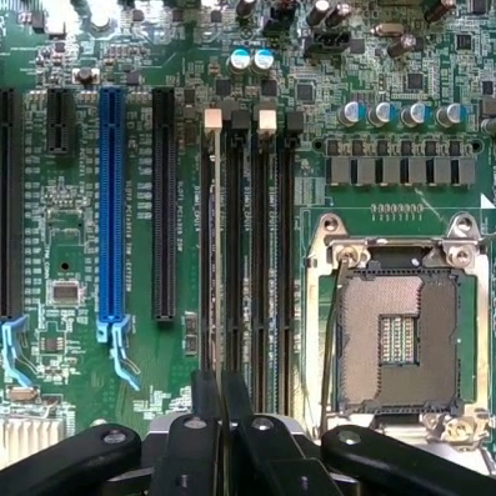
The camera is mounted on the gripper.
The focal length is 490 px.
Looking at the picture, what's the actual width of the square silver processor socket seen at (400,332), in centimetres? Digits only.
4.6

Find the depth of the square silver processor socket seen at (400,332). Give it in centimetres. Digits only.
20.1

